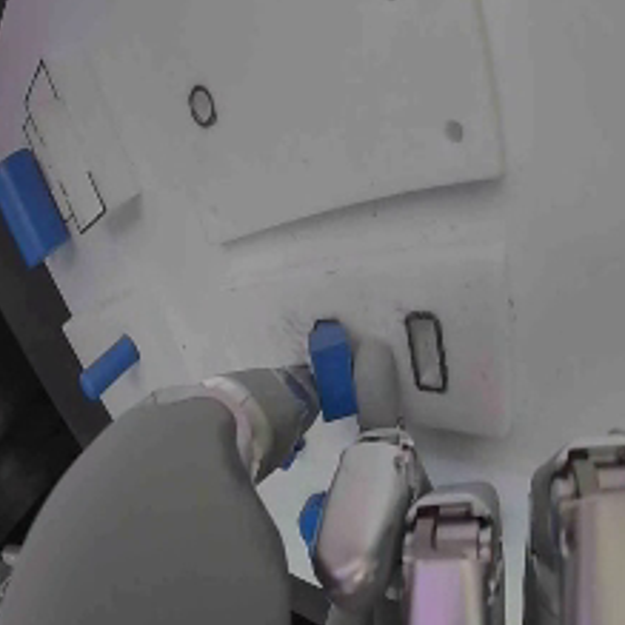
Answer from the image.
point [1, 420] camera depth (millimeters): 833
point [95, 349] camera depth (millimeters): 261
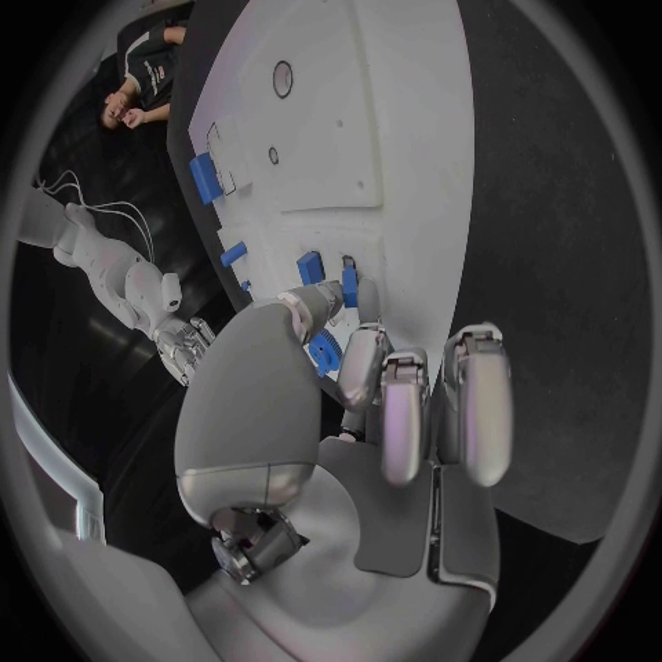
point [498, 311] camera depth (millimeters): 86
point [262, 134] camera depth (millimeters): 119
